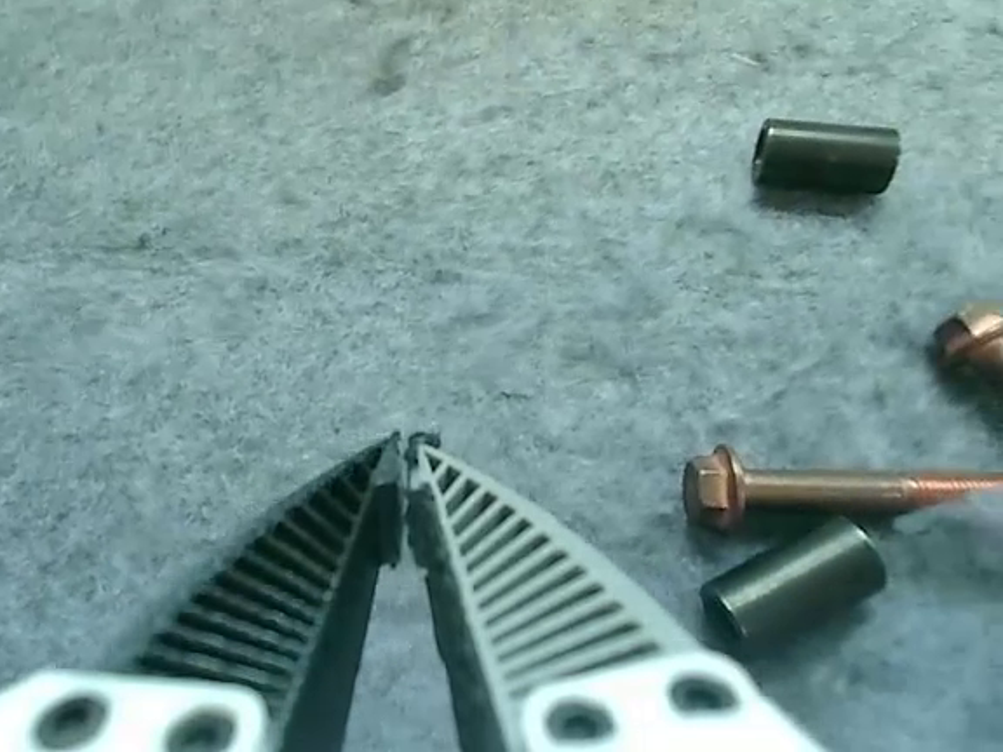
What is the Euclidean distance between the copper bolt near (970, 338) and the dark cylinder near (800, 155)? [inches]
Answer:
2.5 in
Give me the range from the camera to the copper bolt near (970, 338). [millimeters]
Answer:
186 mm
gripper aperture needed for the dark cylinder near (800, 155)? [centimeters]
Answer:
1.8 cm
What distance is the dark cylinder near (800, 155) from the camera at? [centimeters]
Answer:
21.4 cm
